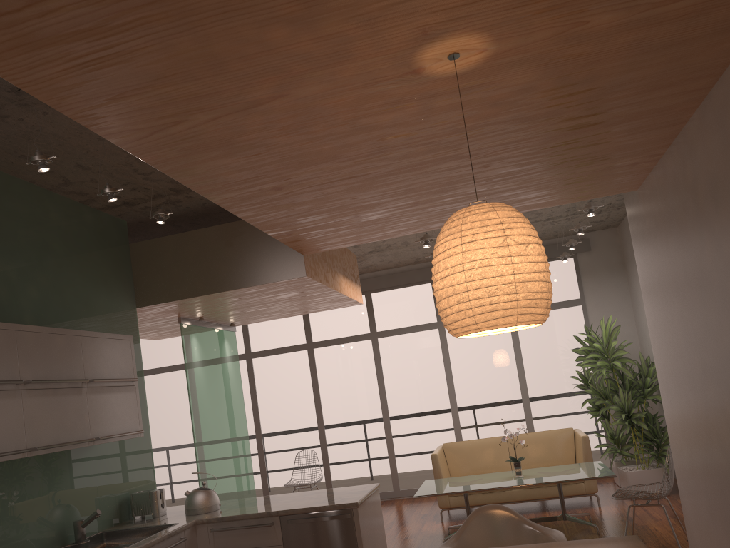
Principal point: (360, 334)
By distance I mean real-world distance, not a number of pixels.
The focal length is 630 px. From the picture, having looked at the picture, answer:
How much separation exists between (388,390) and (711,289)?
20.5 feet

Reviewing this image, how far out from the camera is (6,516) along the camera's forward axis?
12.3 ft

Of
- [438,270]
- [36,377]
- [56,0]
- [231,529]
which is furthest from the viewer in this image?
[231,529]

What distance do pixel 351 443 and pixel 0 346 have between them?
653 centimetres

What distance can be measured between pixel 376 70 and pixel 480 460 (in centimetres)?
619

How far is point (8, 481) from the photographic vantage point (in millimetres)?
3795

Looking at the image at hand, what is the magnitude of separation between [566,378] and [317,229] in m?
5.62

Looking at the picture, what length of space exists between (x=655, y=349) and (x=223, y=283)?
350cm

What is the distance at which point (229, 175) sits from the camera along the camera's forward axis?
318cm

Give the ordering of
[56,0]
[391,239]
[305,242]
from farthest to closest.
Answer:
[391,239] → [305,242] → [56,0]

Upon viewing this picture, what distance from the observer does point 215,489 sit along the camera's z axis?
642 centimetres

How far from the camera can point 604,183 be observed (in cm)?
432

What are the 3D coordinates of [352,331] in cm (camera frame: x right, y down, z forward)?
(-12, -6, 957)

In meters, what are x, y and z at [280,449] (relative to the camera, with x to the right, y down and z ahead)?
(-1.24, 1.76, 9.72)

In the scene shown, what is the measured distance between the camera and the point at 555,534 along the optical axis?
3.41 metres

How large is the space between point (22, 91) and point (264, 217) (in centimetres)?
145

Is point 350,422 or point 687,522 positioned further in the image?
point 350,422

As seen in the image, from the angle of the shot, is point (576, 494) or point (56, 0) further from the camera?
point (576, 494)

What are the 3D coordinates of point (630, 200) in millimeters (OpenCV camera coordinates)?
(2090, -1038, 4867)

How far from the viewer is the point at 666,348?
179 inches

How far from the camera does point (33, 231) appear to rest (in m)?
4.36

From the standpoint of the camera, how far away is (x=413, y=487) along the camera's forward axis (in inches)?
363
